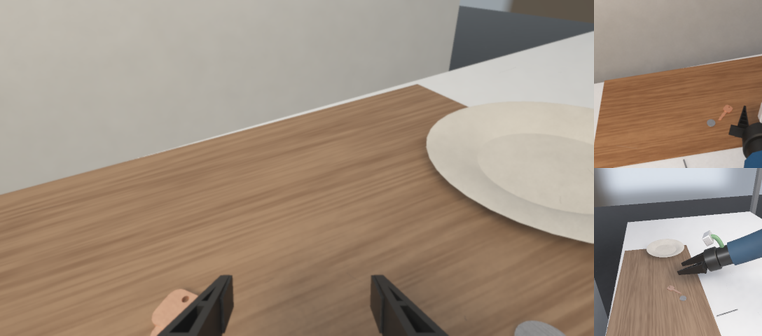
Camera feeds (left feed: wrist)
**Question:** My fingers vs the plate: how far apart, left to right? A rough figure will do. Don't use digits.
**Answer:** Right: six inches

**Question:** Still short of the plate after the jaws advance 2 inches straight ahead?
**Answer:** Yes

